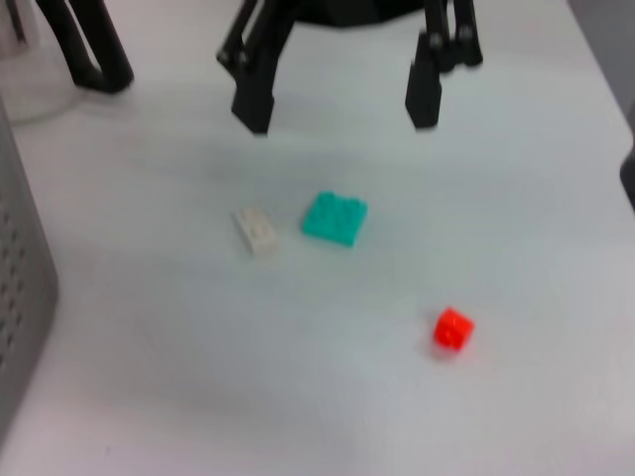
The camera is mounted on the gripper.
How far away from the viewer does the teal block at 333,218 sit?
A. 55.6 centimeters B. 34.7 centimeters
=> B
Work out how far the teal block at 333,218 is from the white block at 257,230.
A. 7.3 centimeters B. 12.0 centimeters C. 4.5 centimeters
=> C
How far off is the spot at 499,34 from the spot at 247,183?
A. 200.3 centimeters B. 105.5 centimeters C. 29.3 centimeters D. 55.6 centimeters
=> C
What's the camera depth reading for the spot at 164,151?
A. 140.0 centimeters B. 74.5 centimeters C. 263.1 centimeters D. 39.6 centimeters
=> D
